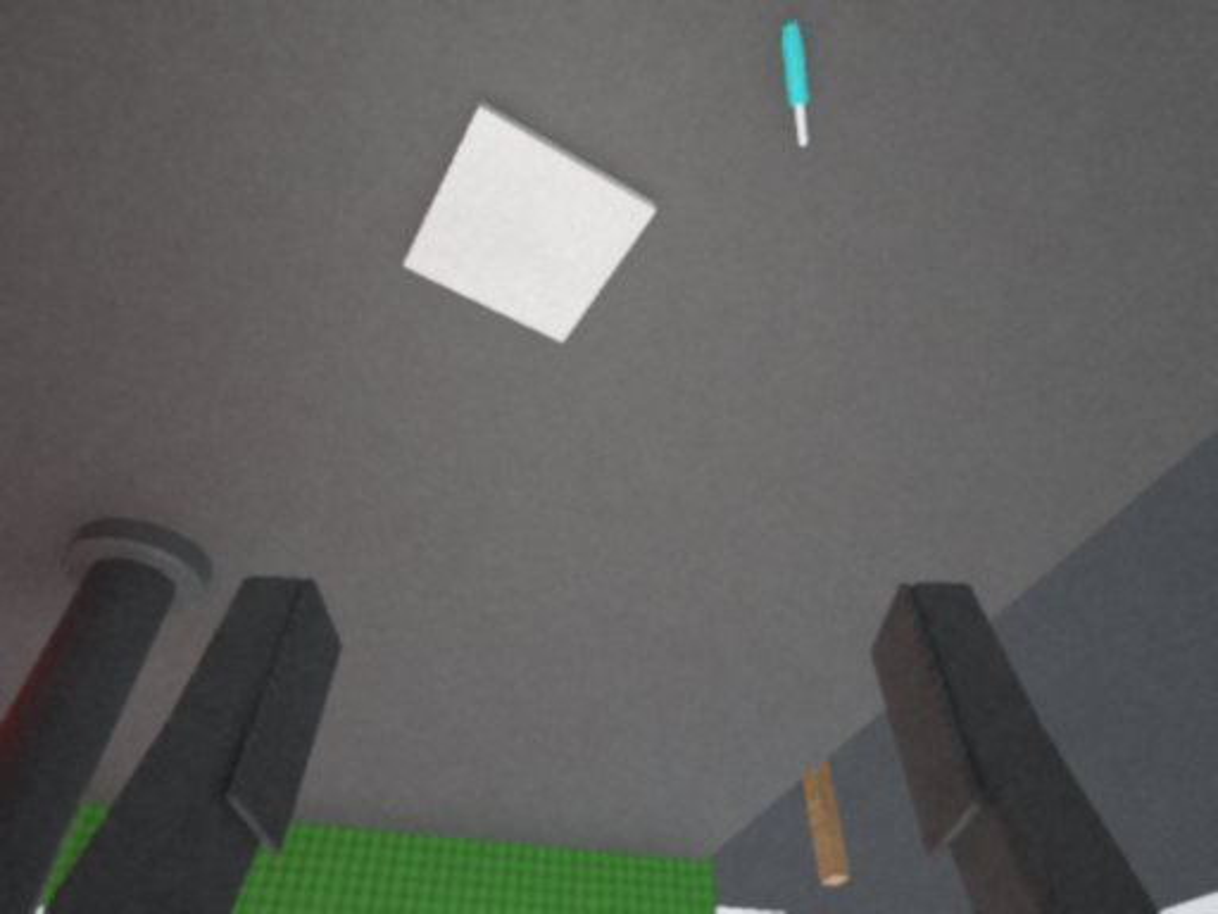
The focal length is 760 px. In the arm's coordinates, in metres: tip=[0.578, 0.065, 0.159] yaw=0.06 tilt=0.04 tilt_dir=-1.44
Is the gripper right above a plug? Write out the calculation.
Plug: pixel (795, 77)
Where the gripper would land: (610, 46)
Gap right in the picture: about 0.073 m
Gap up in the picture: about -0.008 m
Picture right, in the arm's axes = (cos(yaw), sin(yaw)) = (cos(0.06), sin(0.06)) = (0.998, 0.060)
Picture up, in the arm's axes = (-sin(yaw), cos(yaw)) = (-0.060, 0.998)
Move = gap right * picture right + gap up * picture up = 0.073 * (0.998, 0.060) + (-0.008) * (-0.060, 0.998) = (0.073, -0.004) m
Goal = tip + move = (0.578, 0.065) + (0.073, -0.004) = (0.651, 0.061) m
Distance to move = sqrt(0.073^2 + (-0.004)^2) = 0.073 m
Lined up (within 0.02 m)? 0.073 >= 0.02, so no
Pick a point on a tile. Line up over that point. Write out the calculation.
Tile: pixel (526, 224)
Where the gripper would land: (610, 46)
Gap right in the picture: about -0.037 m
Gap up in the picture: about -0.072 m
Picture right, in the arm's axes = (cos(yaw), sin(yaw)) = (cos(0.06), sin(0.06)) = (0.998, 0.060)
Picture up, in the arm's axes = (-sin(yaw), cos(yaw)) = (-0.060, 0.998)
Move = gap right * picture right + gap up * picture up = -0.037 * (0.998, 0.060) + (-0.072) * (-0.060, 0.998) = (-0.033, -0.074) m
Goal = tip + move = (0.578, 0.065) + (-0.033, -0.074) = (0.545, -0.009) m
Distance to move = sqrt((-0.033)^2 + (-0.074)^2) = 0.081 m
Already lined up (within 0.02 m)? 0.081 >= 0.02, so no
